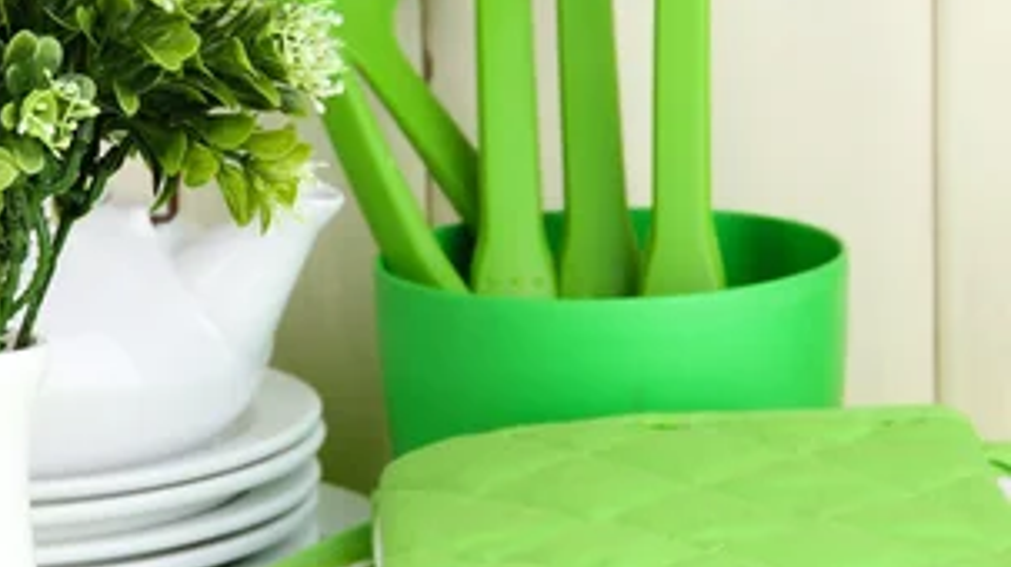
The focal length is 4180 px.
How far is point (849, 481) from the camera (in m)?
1.076
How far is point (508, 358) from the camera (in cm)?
117.6
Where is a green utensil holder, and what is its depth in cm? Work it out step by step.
Pixel: (618, 341)
Edges: (382, 371), (845, 311)
Apparent span = sqrt((845 - 382)^2 + (371 - 311)^2) = 467 px
Physical span ≈ 13.1 cm
Distance from the camera = focal length * physical span / apparent span = 4180 * 13.1 / 467 = 117.3 cm
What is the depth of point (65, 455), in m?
1.099
